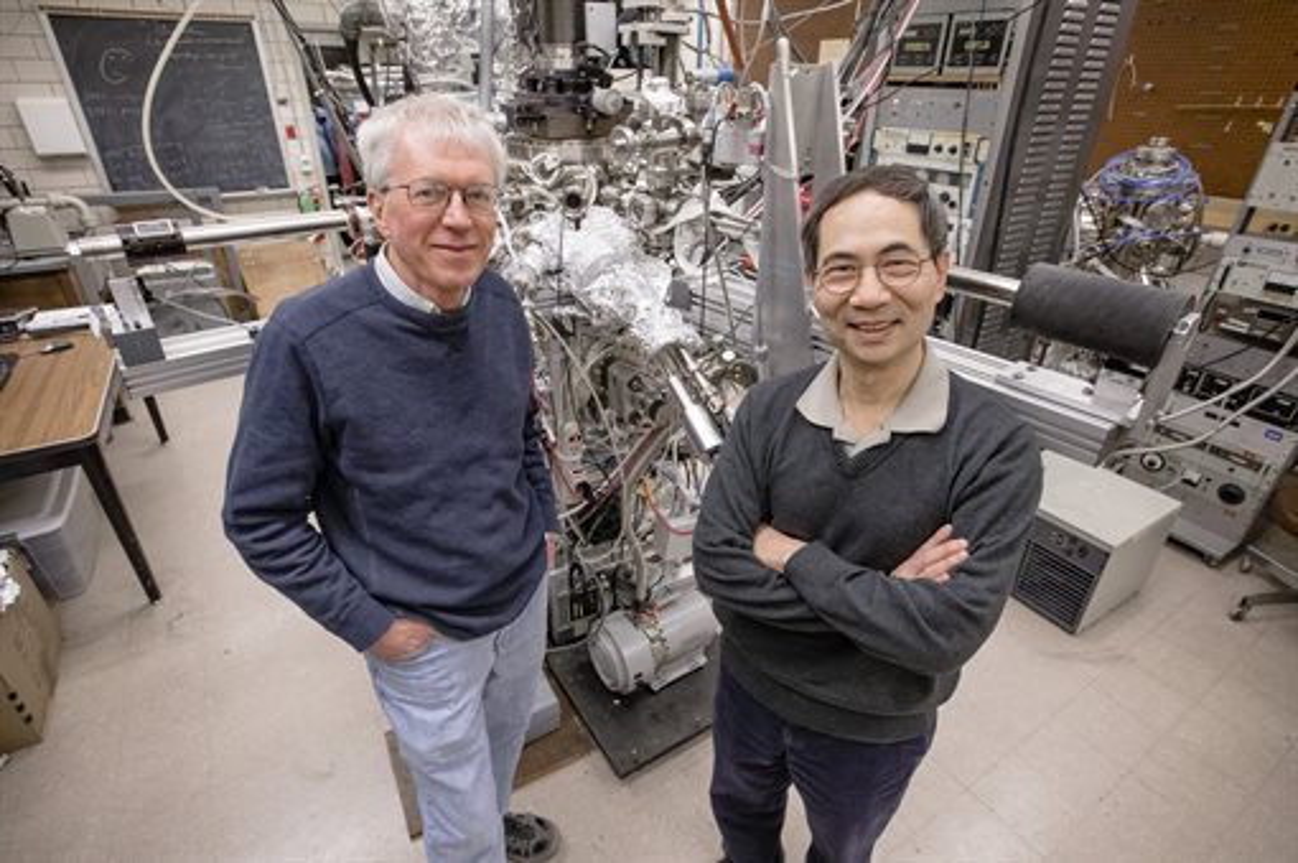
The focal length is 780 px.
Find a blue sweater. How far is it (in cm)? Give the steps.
Position in the image: (393, 462)
Endpoints: (362, 268), (439, 630)
Apparent span = sqrt((439 - 362)**2 + (630 - 268)**2) = 370 px
Real span ~ 54.8 cm
Depth = focal length * real span / apparent span = 780 * 54.8 / 370 = 115.5 cm
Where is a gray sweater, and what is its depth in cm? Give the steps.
Position in the image: (851, 556)
Endpoints: (757, 696), (986, 393)
Apparent span = sqrt((986 - 757)**2 + (696 - 393)**2) = 380 px
Real span ~ 52.3 cm
Depth = focal length * real span / apparent span = 780 * 52.3 / 380 = 107.4 cm
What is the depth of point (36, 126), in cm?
441.6
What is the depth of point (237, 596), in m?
2.526
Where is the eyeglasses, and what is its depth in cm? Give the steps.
Position in the image: (884, 273)
Endpoints: (813, 281), (930, 258)
Apparent span = sqrt((930 - 813)**2 + (281 - 258)**2) = 119 px
Real span ~ 15.2 cm
Depth = focal length * real span / apparent span = 780 * 15.2 / 119 = 99.6 cm
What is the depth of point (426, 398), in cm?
115.2
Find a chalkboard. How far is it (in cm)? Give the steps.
Position in the image: (181, 100)
Endpoints: (49, 21), (283, 164)
Apparent span = sqrt((283 - 49)**2 + (164 - 21)**2) = 274 px
Real span ~ 167.9 cm
Depth = focal length * real span / apparent span = 780 * 167.9 / 274 = 478.0 cm
